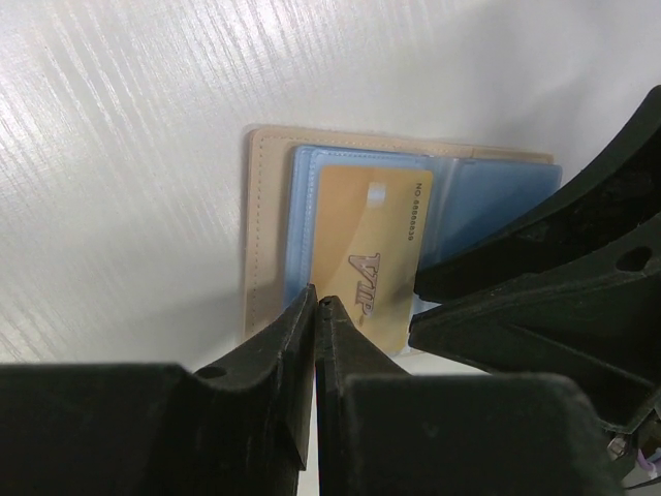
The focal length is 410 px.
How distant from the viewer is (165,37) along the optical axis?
0.12 meters

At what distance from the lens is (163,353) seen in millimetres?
149

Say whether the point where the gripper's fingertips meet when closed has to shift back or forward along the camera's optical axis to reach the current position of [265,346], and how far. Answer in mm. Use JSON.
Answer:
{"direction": "back", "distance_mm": 55}

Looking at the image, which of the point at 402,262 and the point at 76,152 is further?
the point at 402,262

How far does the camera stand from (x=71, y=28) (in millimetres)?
109

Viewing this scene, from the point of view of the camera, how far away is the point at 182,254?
14.1cm

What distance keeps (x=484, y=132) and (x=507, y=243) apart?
0.06 meters

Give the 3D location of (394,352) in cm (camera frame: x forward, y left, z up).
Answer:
(19.4, -2.9, -4.8)

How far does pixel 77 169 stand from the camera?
0.392 feet

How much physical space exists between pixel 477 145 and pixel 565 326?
0.300ft

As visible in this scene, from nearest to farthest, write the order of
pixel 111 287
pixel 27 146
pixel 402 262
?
pixel 27 146 → pixel 111 287 → pixel 402 262

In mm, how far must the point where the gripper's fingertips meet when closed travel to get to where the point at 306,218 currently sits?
32

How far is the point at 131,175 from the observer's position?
12.7 centimetres

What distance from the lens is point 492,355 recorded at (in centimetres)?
15.4

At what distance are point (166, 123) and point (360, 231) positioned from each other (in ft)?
0.26

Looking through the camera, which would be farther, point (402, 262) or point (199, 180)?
point (402, 262)

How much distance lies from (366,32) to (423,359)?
15.7 centimetres

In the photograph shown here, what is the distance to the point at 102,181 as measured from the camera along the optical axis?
4.86 inches

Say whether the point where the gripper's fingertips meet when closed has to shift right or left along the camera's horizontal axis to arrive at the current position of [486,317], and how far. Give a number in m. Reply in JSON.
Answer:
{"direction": "right", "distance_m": 0.062}

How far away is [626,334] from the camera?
0.13m

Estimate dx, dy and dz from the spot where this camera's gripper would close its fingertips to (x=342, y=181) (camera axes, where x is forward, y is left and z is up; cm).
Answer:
(0.2, -1.0, 4.5)

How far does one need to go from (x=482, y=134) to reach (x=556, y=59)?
0.183ft

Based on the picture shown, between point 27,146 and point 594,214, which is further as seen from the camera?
point 594,214

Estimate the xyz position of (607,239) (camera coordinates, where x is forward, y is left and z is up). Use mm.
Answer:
(158, -108, 5)

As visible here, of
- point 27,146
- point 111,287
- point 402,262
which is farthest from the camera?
point 402,262

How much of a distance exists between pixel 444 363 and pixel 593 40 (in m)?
0.18

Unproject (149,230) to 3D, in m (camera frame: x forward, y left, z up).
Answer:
(0.134, 0.061, 0.007)
